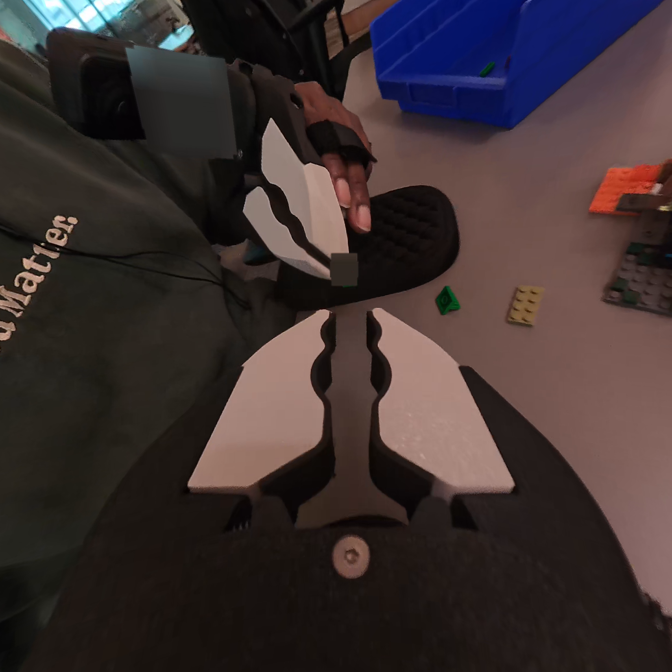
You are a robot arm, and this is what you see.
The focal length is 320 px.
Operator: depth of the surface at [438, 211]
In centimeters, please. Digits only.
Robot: 28.3
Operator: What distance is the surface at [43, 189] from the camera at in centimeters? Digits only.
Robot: 23.7
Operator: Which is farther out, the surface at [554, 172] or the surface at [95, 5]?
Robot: surface at [95, 5]
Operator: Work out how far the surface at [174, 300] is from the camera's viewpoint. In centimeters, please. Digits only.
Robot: 26.6
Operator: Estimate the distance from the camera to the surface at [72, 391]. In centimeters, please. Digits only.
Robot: 20.2
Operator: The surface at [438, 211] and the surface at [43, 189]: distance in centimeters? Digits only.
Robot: 30.6
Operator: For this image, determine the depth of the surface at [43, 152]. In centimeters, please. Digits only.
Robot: 25.2
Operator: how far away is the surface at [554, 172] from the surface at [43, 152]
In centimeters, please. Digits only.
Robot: 41.8
